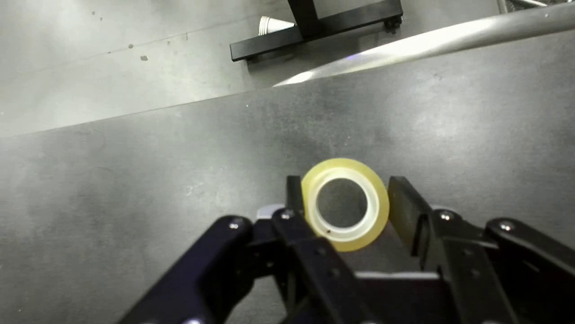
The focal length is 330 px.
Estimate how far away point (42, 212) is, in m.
0.30
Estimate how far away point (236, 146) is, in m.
0.26
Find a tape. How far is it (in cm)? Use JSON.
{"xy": [348, 239], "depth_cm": 17.4}
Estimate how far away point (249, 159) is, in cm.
25.8
